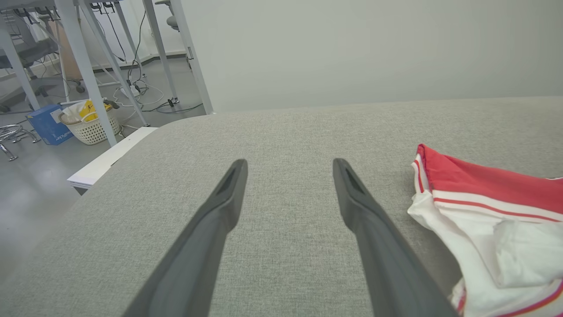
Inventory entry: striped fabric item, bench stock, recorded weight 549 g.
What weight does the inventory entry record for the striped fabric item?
549 g
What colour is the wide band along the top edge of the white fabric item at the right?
Red.
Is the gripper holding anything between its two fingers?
No, there is nothing held between the gripper's fingers.
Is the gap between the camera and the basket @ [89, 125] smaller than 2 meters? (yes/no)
Yes
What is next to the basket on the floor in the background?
A blue box is next to the basket.
